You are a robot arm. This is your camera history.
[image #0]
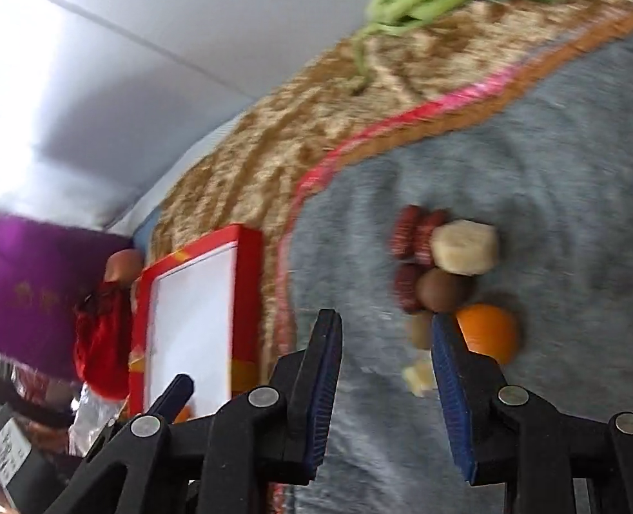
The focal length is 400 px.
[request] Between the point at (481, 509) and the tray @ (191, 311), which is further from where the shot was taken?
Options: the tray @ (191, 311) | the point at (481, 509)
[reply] the tray @ (191, 311)
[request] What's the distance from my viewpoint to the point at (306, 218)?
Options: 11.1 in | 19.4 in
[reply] 11.1 in
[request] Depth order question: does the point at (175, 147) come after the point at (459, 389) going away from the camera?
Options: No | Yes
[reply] Yes
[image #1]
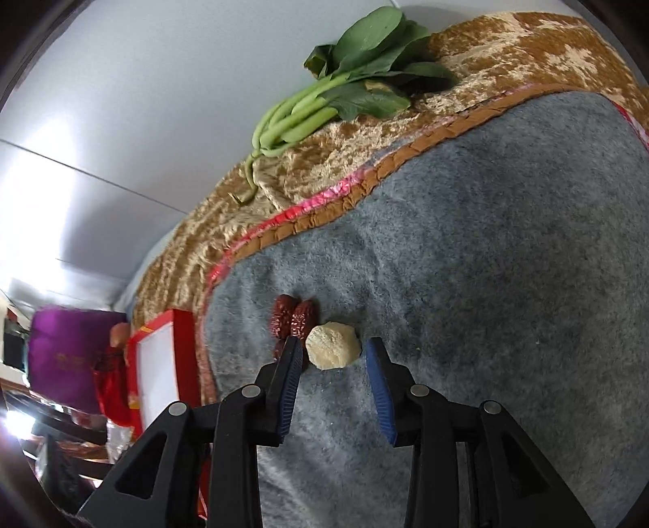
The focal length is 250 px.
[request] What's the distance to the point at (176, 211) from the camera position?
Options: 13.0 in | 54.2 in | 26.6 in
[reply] 13.0 in
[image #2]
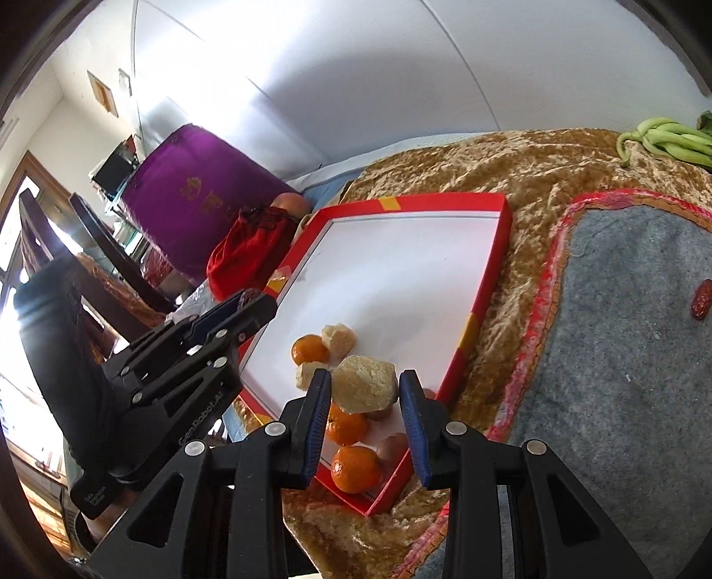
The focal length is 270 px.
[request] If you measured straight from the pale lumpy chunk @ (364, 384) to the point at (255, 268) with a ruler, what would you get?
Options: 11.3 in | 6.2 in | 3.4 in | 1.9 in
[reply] 11.3 in
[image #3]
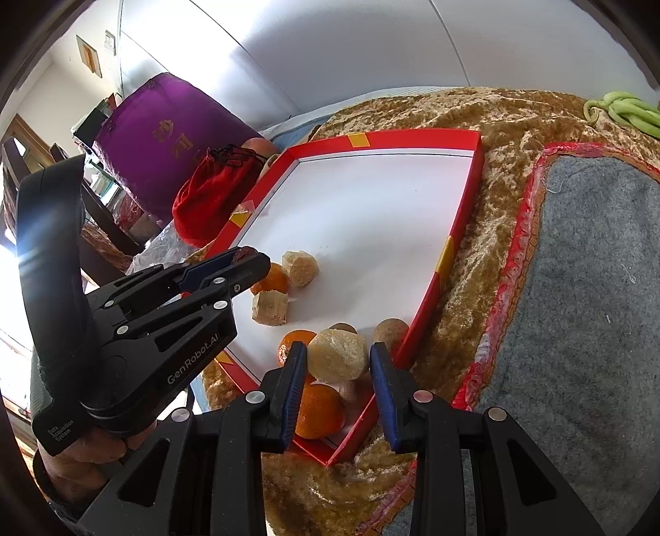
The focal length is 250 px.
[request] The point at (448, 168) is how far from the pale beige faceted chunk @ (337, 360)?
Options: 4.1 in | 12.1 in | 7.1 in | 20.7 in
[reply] 7.1 in
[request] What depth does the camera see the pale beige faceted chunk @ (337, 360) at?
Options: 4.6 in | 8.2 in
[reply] 4.6 in
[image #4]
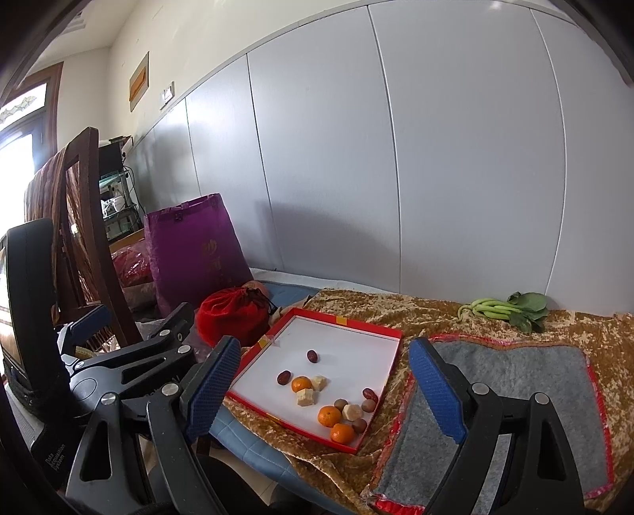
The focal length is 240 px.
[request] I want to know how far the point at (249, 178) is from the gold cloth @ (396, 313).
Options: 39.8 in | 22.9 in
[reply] 22.9 in
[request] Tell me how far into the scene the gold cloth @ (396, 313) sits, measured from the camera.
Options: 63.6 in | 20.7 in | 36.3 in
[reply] 20.7 in
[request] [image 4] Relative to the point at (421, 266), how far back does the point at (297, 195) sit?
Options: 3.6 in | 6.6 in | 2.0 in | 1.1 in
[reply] 3.6 in
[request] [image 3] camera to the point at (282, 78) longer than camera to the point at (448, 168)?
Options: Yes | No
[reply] Yes
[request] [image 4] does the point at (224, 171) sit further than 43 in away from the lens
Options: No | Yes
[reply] No
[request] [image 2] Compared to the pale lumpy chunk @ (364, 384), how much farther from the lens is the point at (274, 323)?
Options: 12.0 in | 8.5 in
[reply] 8.5 in
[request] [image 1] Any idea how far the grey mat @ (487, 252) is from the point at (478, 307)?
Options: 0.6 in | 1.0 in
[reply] 1.0 in
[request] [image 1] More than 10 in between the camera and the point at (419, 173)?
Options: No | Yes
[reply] No
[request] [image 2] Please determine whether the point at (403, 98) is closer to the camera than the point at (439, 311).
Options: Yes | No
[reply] No
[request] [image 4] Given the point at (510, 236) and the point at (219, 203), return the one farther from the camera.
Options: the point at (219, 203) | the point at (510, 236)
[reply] the point at (219, 203)
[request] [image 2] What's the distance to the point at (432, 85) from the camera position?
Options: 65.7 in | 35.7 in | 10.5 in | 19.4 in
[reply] 10.5 in
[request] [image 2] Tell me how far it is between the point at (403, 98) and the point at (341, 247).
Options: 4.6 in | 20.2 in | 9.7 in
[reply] 9.7 in
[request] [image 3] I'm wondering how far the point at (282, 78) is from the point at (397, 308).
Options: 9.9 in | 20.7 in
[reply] 20.7 in
